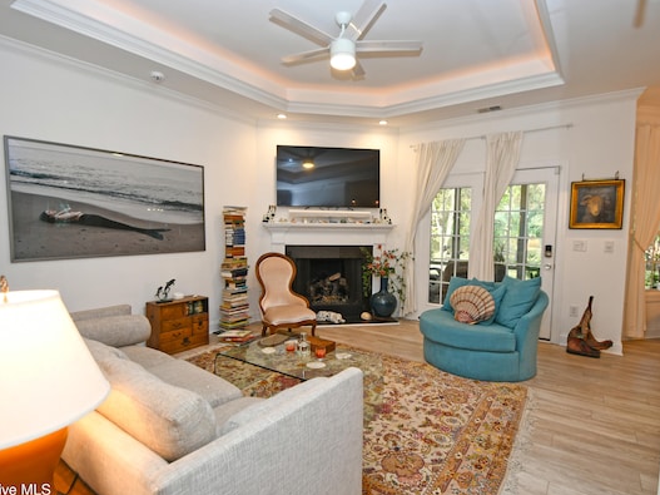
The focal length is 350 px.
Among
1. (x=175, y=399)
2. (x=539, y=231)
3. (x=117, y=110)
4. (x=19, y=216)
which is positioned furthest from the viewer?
(x=539, y=231)

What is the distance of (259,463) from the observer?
1.14m

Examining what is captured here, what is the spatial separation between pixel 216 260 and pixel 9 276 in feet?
6.59

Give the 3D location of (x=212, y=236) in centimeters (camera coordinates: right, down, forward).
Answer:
(-150, -15, 459)

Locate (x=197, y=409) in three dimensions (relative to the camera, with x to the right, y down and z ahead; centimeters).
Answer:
(-42, 51, 114)

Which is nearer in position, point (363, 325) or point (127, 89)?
point (127, 89)

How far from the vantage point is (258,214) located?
5.12m

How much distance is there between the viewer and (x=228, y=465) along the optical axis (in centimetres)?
105

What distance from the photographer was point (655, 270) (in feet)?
14.6

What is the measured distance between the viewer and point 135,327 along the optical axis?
2.77 metres

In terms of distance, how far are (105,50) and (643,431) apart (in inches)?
199

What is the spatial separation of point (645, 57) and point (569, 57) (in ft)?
2.16

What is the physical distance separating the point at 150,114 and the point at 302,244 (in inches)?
94.8

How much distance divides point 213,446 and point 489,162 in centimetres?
455

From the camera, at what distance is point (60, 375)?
870 mm

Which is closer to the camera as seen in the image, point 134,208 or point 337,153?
point 134,208

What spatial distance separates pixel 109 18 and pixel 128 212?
5.71ft

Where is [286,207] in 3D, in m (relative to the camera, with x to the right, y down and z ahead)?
(-0.63, -0.58, 5.16)

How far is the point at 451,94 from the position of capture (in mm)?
4149

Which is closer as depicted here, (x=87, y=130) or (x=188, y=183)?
(x=87, y=130)

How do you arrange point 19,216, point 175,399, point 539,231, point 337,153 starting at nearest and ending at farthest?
point 175,399, point 19,216, point 539,231, point 337,153

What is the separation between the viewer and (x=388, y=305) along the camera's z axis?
503 centimetres

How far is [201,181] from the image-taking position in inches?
173
